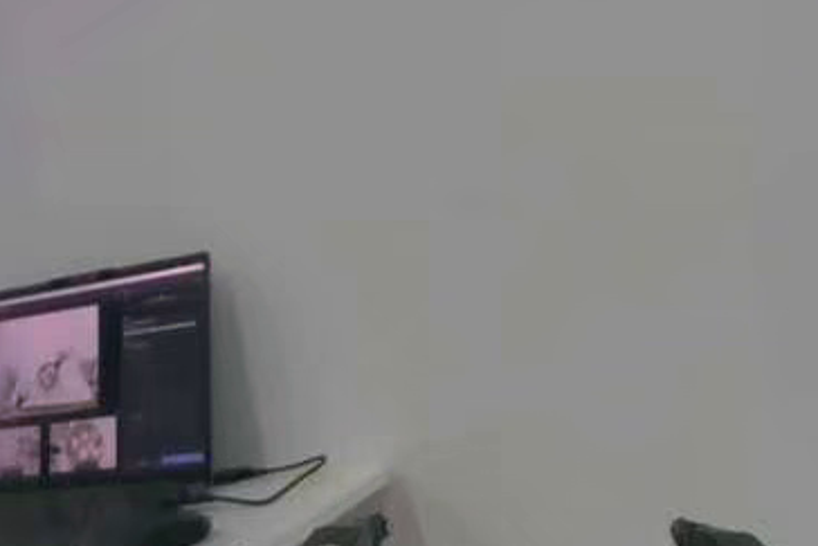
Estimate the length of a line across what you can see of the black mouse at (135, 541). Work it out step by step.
True size ~ 8.0 cm
Edge pixels: (82, 541), (198, 541)
Apparent size = 198 - 82 = 116 px
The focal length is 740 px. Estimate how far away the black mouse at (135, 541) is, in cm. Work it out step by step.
Depth = focal length * true size / apparent size = 740 * 8.0 / 116 = 51.0 cm
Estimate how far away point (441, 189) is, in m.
0.760
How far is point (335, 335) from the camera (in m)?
0.803
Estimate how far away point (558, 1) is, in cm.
71.5
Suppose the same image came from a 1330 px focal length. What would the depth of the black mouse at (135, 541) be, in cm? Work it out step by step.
Depth = focal length * true size / apparent size = 1330 * 8.0 / 116 = 91.7 cm
